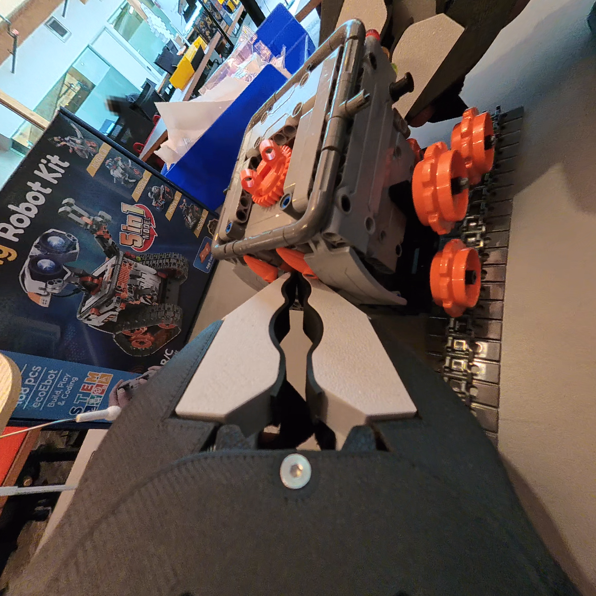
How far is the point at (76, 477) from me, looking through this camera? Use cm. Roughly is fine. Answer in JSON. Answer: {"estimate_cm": 41}
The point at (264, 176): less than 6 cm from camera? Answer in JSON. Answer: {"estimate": false}
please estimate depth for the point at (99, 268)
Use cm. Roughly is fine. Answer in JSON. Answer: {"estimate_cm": 29}
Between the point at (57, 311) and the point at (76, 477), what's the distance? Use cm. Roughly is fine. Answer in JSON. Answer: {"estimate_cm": 34}
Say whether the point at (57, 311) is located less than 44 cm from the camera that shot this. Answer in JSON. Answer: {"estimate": true}
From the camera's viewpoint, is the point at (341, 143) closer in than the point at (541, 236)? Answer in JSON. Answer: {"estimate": true}
